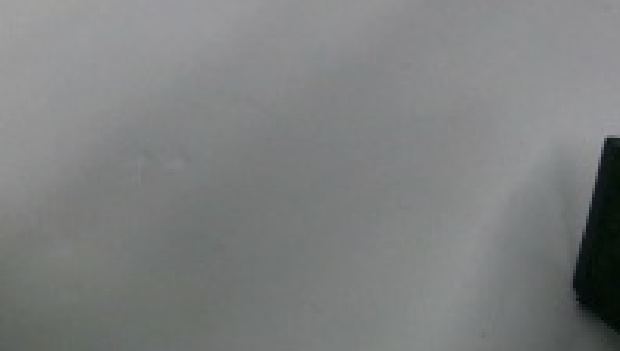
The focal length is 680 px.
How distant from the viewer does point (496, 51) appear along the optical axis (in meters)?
0.140

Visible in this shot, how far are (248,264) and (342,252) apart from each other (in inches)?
0.63

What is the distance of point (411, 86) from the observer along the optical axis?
13.4 centimetres

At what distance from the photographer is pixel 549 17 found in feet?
0.477

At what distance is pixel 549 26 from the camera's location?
0.474 feet

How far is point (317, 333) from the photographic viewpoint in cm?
11.2

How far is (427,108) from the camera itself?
13.3 cm

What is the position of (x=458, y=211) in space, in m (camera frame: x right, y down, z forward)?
(0.025, 0.006, 0.126)

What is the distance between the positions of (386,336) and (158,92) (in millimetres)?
58

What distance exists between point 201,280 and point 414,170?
0.141ft

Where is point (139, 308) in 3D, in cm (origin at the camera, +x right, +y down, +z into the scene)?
(-2.8, 2.1, 10.8)

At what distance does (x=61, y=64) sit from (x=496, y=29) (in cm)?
8.6

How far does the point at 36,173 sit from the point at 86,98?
0.67 inches

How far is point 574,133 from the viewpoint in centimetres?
13.6

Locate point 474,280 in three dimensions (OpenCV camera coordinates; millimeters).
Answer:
(26, 17, 121)

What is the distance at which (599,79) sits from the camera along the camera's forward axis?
142mm

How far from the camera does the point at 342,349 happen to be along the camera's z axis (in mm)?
112
